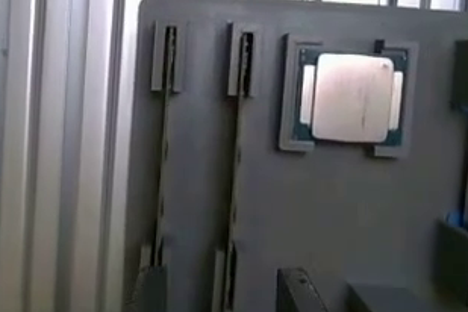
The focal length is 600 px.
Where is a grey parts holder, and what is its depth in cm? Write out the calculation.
Location: (253, 208)
Opposite edges: (131, 178), (459, 200)
Size in pixels = √((459 - 131)² + (200 - 178)²) = 329 px
Actual size ≈ 17.0 cm
Distance = focal length · actual size / size in pixels = 600 · 17.0 / 329 = 31.0 cm
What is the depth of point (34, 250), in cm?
31.6
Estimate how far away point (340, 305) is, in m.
0.309
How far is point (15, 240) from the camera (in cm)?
31.5
